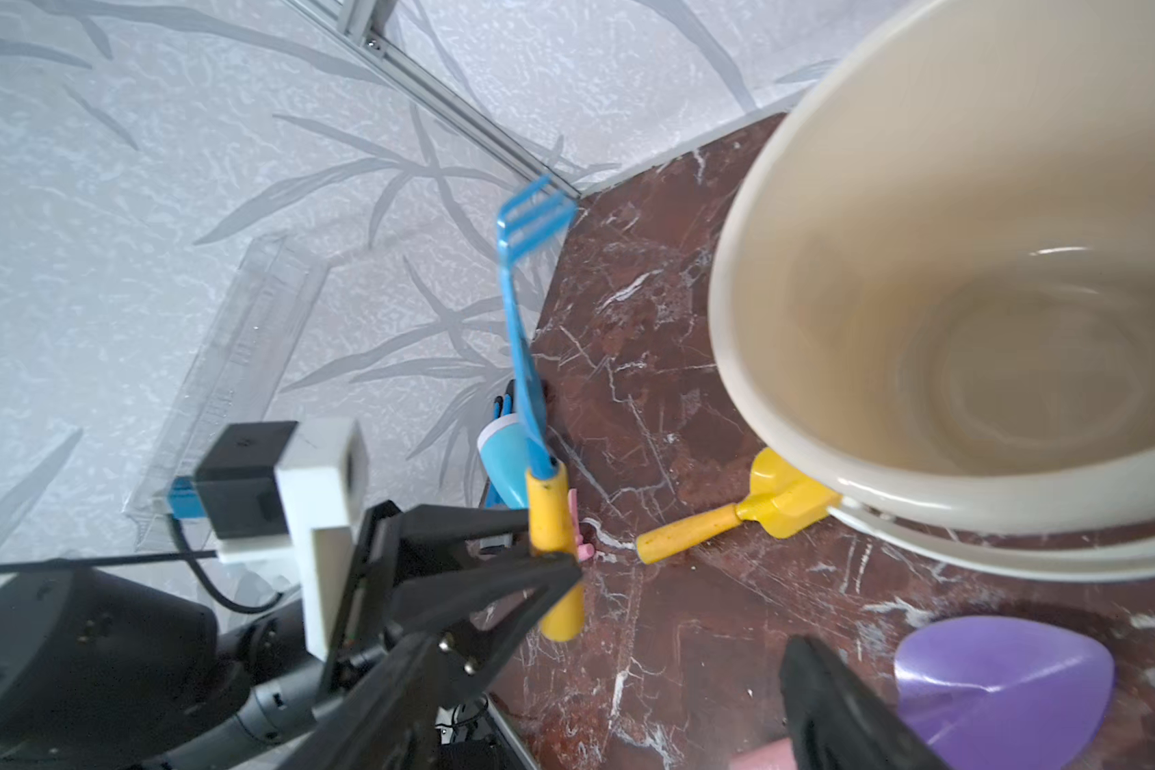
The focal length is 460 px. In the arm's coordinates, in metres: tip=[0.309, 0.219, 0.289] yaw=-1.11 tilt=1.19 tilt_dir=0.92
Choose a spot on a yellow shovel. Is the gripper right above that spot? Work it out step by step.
Yellow shovel: pixel (789, 499)
Spot straight below the gripper: (976, 668)
Error right in the image ≈ -0.088 m
Error up in the image ≈ 0.108 m
Image right, in the arm's axes = (cos(yaw), sin(yaw)) = (cos(-1.11), sin(-1.11)) = (0.445, -0.896)
Image up, in the arm's axes = (-sin(yaw), cos(yaw)) = (0.896, 0.445)
Move = error right · image right + error up · image up = -0.088 · (0.445, -0.896) + 0.108 · (0.896, 0.445) = (0.058, 0.127) m
Goal = tip + move = (0.309, 0.219) + (0.058, 0.127) = (0.367, 0.346) m
Length of the move = √(0.058² + 0.127²) = 0.140 m
Lined up (within 0.02 m)? 0.140 ≥ 0.02, so no
